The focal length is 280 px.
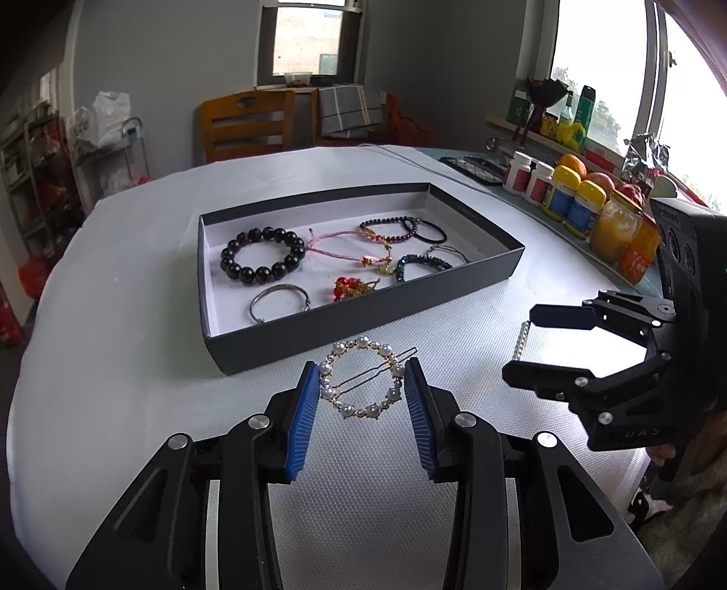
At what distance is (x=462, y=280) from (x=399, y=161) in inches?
17.12

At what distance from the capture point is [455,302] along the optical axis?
0.244 metres

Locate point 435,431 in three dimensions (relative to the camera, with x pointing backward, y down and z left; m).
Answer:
(-0.076, 0.039, -0.021)

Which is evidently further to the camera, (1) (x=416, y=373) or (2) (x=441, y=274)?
(2) (x=441, y=274)

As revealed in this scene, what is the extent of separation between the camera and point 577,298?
274 millimetres

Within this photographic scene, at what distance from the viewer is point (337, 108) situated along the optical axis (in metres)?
1.017

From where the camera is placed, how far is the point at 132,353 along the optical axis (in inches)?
6.51

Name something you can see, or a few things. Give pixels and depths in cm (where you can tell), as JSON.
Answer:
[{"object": "dark tray", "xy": [364, 313], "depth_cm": 19.2}, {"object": "black bead bracelet", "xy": [262, 255]}, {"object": "round pearl hair clip", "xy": [361, 384], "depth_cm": 17.8}, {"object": "hairpin", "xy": [521, 341]}]

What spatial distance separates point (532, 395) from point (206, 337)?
226 mm

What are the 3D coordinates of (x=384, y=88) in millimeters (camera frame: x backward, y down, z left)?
(-1134, -1084, -105)

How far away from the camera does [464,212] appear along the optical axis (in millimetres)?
318

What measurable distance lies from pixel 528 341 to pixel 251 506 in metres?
0.243

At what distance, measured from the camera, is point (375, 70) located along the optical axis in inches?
41.58

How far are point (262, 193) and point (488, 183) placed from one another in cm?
45.6

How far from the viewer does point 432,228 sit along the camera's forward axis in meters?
0.336

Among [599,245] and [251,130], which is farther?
[251,130]

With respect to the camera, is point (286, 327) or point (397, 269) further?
point (397, 269)

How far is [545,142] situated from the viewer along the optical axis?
0.735 m
